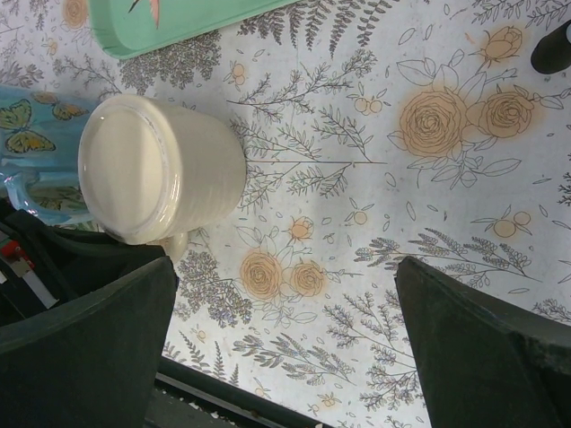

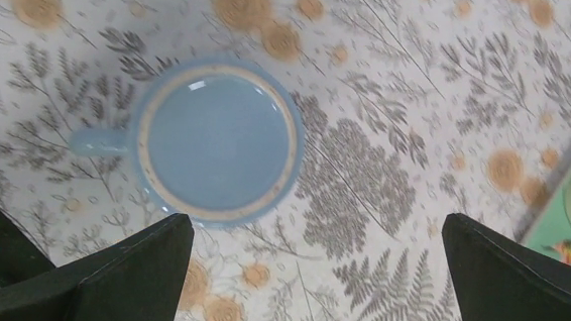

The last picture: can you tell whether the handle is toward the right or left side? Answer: left
